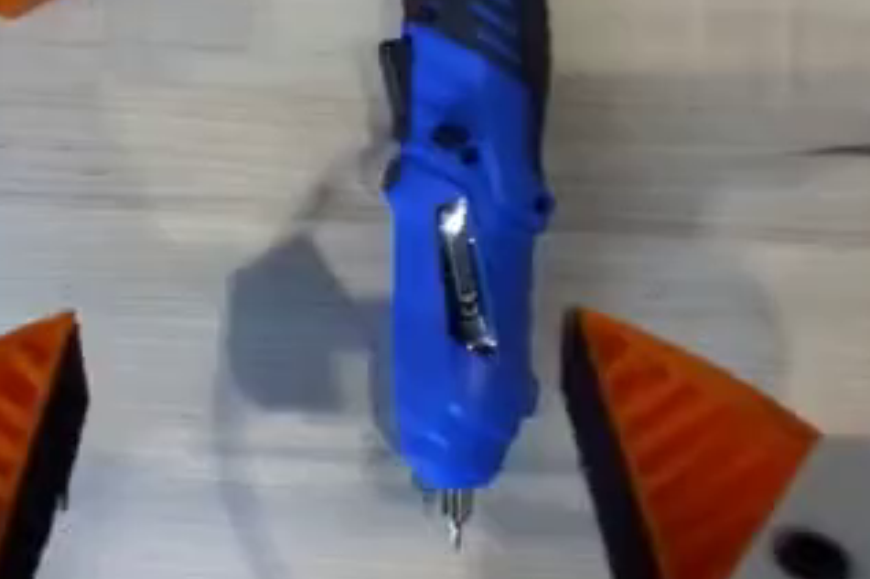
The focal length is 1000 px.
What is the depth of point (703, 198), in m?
0.351
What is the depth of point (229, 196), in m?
0.368
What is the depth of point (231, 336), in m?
0.372
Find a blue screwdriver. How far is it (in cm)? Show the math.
Position in the image: (465, 58)
Endpoints: (391, 207), (553, 204)
Size in pixels = sqrt((553 - 391)**2 + (207 - 204)**2) = 162 px
Physical size ~ 5.4 cm
Distance from the camera = focal length * physical size / size in pixels = 1000 * 5.4 / 162 = 33.3 cm
